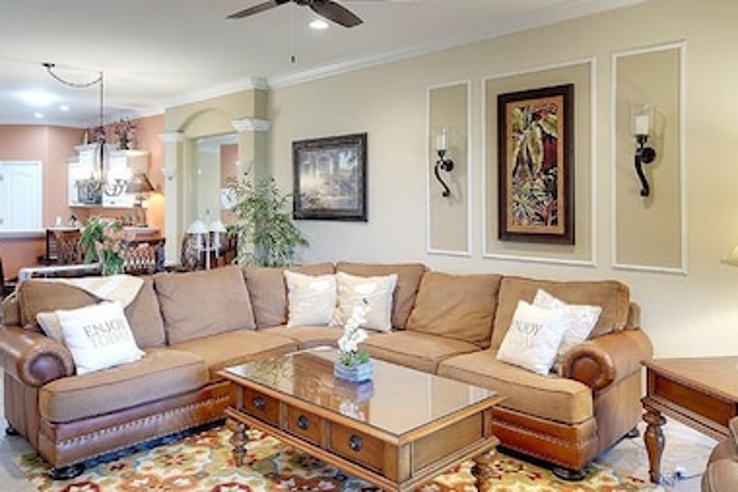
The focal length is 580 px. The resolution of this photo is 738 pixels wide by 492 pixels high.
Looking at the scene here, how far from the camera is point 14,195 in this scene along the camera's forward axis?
10.3 m

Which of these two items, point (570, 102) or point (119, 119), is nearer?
point (570, 102)

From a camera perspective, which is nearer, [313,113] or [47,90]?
[313,113]

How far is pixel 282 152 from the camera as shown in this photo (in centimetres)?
643

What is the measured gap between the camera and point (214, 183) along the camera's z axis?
872 cm

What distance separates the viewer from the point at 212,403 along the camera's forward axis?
3.89 metres

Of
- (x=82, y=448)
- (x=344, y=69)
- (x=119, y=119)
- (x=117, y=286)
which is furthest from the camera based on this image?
(x=119, y=119)

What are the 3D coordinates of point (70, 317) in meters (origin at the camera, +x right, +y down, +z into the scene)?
(-1.66, 0.39, 3.59)

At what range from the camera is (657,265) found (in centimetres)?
345

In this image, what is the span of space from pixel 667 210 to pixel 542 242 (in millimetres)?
927

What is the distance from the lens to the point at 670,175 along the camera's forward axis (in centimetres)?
333

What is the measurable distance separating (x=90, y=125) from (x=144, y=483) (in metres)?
8.67

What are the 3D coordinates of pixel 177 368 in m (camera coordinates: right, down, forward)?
(-1.11, 0.71, 3.72)

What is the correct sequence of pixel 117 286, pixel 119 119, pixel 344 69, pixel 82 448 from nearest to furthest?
pixel 82 448 → pixel 117 286 → pixel 344 69 → pixel 119 119

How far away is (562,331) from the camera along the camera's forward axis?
3.32 meters

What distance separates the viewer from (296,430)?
2949mm

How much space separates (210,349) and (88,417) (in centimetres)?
87

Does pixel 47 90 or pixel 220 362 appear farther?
pixel 47 90

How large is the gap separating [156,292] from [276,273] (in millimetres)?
969

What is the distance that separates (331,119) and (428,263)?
1851mm

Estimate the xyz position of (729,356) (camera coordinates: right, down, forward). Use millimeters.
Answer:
(1937, 596, 2963)

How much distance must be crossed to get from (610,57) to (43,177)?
32.0ft

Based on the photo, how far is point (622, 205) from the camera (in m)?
3.59
